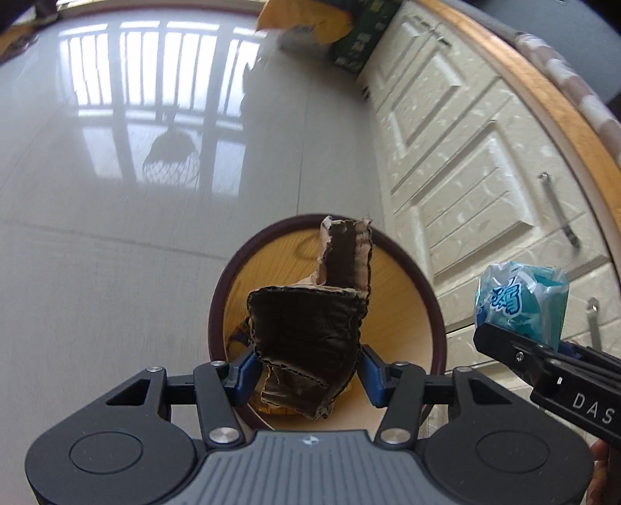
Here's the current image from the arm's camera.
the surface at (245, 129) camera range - 677 millimetres
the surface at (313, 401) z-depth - 144 millimetres
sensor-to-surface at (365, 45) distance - 882 millimetres
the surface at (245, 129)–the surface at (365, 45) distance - 729 millimetres
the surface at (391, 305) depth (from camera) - 362 millimetres
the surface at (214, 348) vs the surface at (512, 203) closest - The surface at (214, 348)
